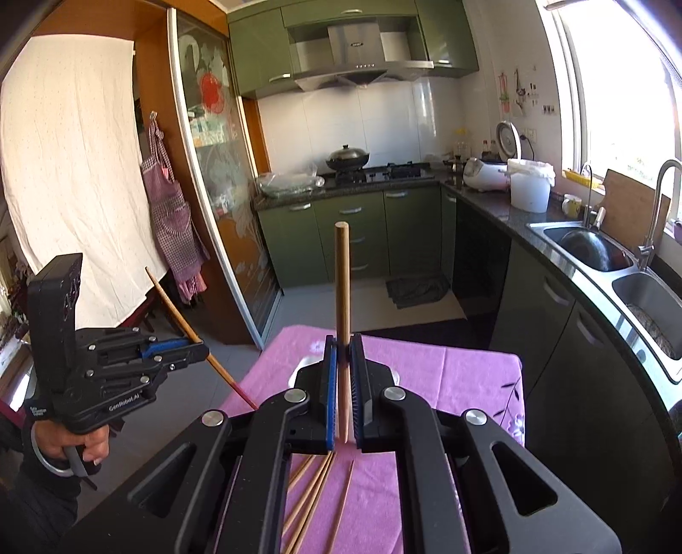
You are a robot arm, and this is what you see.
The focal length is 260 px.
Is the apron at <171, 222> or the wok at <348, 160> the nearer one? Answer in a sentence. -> In this photo, of the apron at <171, 222> and the wok at <348, 160>, the one closer to the camera is the apron.
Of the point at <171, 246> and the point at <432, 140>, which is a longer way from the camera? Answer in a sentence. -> For the point at <171, 246> versus the point at <432, 140>, the deeper object is the point at <432, 140>.
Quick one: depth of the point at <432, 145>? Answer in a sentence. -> The photo places the point at <432, 145> at a depth of 1.91 m.
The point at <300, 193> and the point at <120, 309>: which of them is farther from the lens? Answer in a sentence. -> Ranking the point at <300, 193> and the point at <120, 309> by depth, the farther comes out as the point at <300, 193>.
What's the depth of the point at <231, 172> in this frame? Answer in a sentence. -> The camera is separated from the point at <231, 172> by 1.44 m.
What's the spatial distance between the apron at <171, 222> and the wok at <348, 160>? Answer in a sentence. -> The segment joining the apron at <171, 222> and the wok at <348, 160> has a length of 1.20 m.
